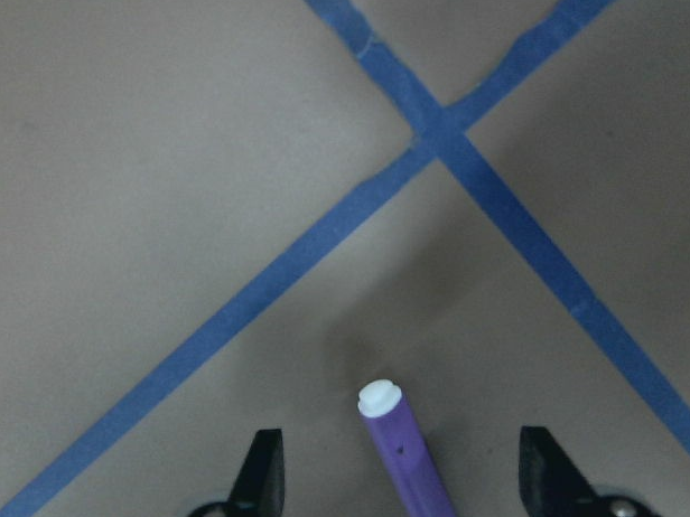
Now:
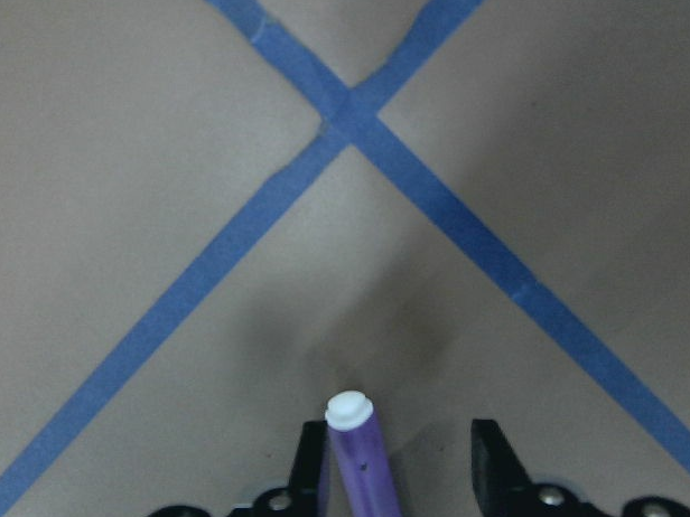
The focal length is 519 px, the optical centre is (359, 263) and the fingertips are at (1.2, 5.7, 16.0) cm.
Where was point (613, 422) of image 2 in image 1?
[652, 435]
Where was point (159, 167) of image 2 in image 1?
[255, 167]
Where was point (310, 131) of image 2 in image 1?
[402, 144]
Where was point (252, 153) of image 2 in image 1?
[345, 161]
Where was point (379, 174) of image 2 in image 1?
[460, 187]
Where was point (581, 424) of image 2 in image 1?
[623, 436]
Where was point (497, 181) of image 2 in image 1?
[570, 203]
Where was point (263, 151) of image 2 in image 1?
[355, 159]
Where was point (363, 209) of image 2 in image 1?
[441, 219]
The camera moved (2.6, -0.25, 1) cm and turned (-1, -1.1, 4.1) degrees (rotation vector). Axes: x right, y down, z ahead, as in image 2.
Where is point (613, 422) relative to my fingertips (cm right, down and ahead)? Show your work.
Match in image 1: (652, 435)
Lens distortion: small
Corrected for the turn = (652, 435) rotated by (1, 1.1, -4.1) degrees = (675, 405)
Shift in x = 675 - 613 = 62 px
Pixels from centre = 675 - 359 = 316 px
Depth = (focal length * move right - pixels from centre * move ahead) / shift = (519 * 2.6 - 316 * 1) / 62 = (1349.4 - 316) / 62 = 1033.4 / 62 = 16.7 cm
Right of the camera = (x - centre x) * depth / focal length = (613 - 359) * 16.7 / 519 = 8.2 cm
Down from the camera = (y - centre y) * depth / focal length = (422 - 263) * 16.7 / 519 = 5.1 cm
Offset = (right, down, depth) - fingertips = (8.2, 5.1, 16.7) - (1.2, 5.7, 16.0) = (7.0, -0.6, 0.7) cm
Is that point where the fingertips would close? no
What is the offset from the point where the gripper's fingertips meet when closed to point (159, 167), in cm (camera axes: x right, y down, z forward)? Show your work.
Match in image 1: (255, 167)
Lens distortion: small
Corrected for the turn = (255, 167) rotated by (1, 1.1, -4.1) degrees = (258, 165)
Shift in x = 258 - 159 = 99 px
Pixels from centre = 258 - 359 = -101 px
Depth = (focal length * move right - pixels from centre * move ahead) / shift = (519 * 2.6 - (-101) * 1) / 99 = (1349.4 - (-101)) / 99 = 1450.4 / 99 = 14.7 cm
Right of the camera = (x - centre x) * depth / focal length = (159 - 359) * 14.7 / 519 = -5.7 cm
Down from the camera = (y - centre y) * depth / focal length = (167 - 263) * 14.7 / 519 = -2.7 cm
Offset = (right, down, depth) - fingertips = (-5.7, -2.7, 14.7) - (1.2, 5.7, 16.0) = (-6.9, -8.4, -1.3) cm
Is that point where the fingertips would close? no
